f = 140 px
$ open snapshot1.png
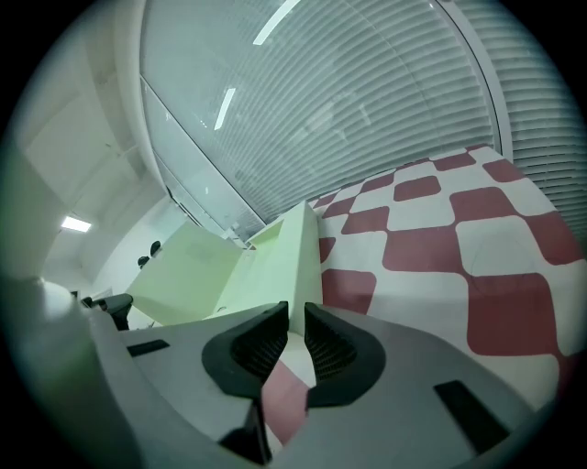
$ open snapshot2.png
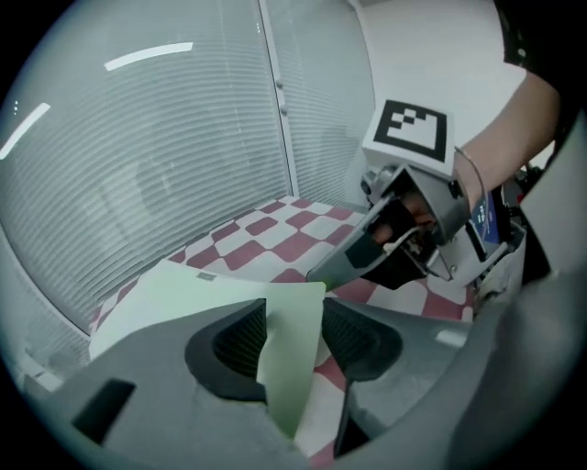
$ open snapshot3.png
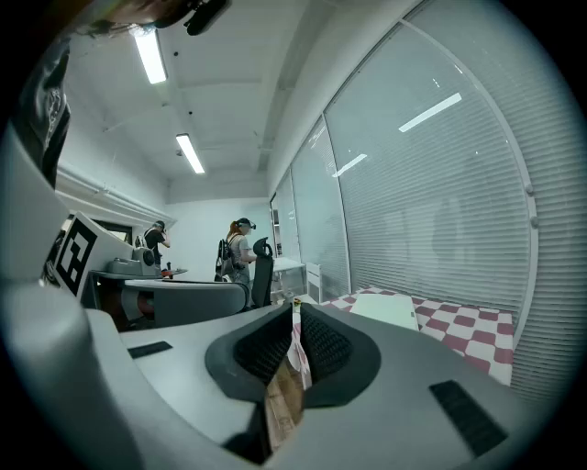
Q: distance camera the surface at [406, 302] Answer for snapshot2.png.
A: 150 mm.
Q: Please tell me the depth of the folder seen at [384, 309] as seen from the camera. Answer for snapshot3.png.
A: 446 mm.
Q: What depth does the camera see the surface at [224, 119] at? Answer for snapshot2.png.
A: 337 mm.
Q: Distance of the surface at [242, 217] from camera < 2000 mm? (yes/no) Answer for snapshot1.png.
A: Yes.
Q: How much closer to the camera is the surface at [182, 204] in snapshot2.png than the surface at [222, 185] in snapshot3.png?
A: 3320 mm.
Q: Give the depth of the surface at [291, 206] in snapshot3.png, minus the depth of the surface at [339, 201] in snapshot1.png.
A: 1989 mm.
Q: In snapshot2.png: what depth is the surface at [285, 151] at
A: 517 mm.
